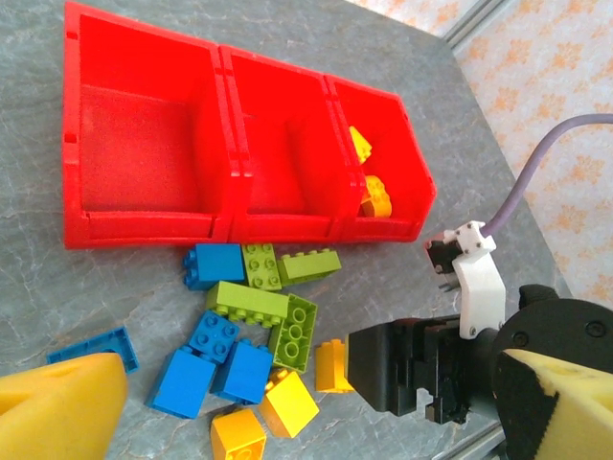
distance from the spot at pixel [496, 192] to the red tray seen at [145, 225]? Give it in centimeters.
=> 61.8 cm
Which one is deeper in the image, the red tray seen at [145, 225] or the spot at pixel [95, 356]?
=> the red tray seen at [145, 225]
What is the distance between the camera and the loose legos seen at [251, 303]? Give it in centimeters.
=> 31.0 cm
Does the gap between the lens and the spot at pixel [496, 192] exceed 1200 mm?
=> no
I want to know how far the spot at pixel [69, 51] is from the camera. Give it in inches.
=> 9.9 in
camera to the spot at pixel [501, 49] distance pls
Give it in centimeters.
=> 81.0 cm
